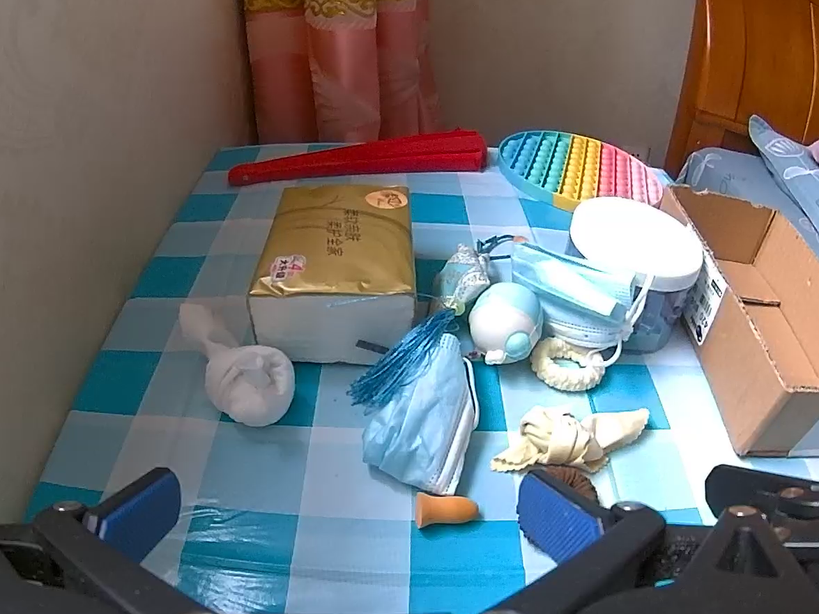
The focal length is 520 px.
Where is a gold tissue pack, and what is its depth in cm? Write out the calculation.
Position in the image: (330, 293)
Opposite edges: (254, 273), (414, 273)
Size in pixels = 414 - 254 = 160 px
Real size ≈ 9.3 cm
Distance = focal length * real size / size in pixels = 520 * 9.3 / 160 = 30.2 cm
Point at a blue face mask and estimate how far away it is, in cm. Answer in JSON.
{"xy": [416, 437], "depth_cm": 25.5}
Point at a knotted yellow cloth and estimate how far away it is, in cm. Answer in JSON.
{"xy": [551, 437], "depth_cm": 25.5}
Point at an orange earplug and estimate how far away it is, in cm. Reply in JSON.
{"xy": [431, 509], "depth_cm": 23.9}
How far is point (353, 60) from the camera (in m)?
0.569
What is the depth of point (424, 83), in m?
1.027
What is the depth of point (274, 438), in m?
0.291
